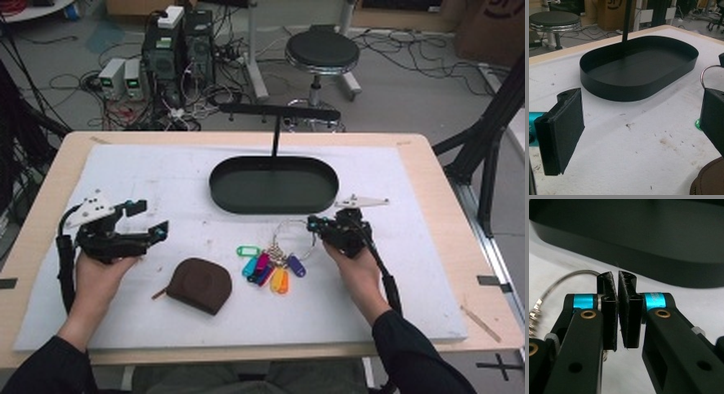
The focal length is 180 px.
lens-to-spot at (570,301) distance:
8.9 centimetres
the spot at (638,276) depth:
16.9 centimetres
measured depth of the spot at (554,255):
19.8 centimetres
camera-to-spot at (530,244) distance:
21.6 centimetres
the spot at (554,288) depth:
16.9 centimetres
